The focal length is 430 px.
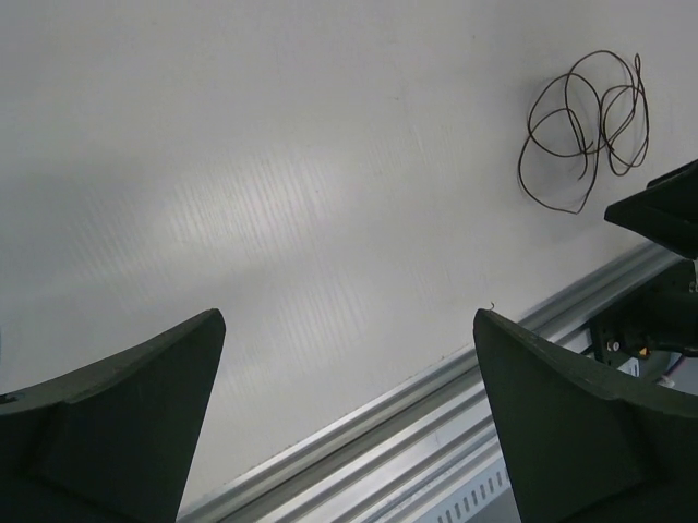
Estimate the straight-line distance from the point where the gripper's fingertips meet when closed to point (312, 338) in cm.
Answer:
18.0

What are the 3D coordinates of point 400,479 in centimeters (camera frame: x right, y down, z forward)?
(5.7, 18.5, 37.5)

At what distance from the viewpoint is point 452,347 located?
38.0cm

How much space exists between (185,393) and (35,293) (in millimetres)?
192

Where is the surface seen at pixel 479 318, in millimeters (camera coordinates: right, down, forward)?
(48, 16, 145)

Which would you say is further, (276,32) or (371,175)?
(371,175)

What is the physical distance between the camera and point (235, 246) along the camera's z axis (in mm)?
295

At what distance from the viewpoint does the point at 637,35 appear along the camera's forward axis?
455 millimetres

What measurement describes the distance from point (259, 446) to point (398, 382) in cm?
12.4

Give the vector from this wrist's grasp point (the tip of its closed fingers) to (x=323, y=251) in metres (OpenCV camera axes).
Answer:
(-0.009, -0.032, 0.172)

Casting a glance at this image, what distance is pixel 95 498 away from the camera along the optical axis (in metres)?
0.078

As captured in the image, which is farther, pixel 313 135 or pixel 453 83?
pixel 453 83

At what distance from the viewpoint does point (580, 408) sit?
0.256ft

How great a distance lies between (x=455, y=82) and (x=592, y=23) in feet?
0.652

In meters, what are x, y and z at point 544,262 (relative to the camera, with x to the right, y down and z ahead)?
(0.205, -0.009, 0.416)

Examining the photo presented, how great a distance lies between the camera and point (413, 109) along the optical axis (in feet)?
1.120

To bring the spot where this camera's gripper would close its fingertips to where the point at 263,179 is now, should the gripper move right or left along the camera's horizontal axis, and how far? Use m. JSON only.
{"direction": "left", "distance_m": 0.050}

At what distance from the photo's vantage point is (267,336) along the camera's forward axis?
311mm

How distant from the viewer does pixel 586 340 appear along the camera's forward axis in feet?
1.507

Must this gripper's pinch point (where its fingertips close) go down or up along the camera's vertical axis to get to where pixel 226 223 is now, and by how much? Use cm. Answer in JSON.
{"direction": "up", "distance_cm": 4.9}

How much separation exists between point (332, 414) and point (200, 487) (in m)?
0.107

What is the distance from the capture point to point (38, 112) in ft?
0.801

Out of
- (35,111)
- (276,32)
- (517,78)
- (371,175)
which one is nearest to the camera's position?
(35,111)

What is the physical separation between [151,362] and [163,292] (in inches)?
7.69

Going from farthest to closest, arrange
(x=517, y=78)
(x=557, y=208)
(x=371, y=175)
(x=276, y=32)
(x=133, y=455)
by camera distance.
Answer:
(x=557, y=208), (x=517, y=78), (x=371, y=175), (x=276, y=32), (x=133, y=455)

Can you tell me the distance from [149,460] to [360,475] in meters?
0.297
